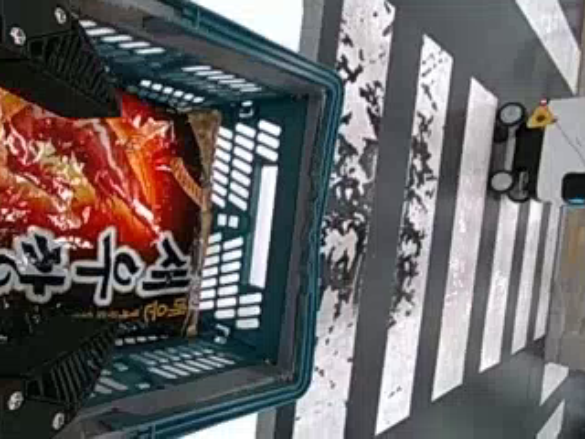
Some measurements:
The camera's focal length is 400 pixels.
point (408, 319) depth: 2.41 m.
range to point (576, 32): 4.94 m.
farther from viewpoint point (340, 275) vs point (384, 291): Point (384, 291).
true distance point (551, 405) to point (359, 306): 5.89 m.
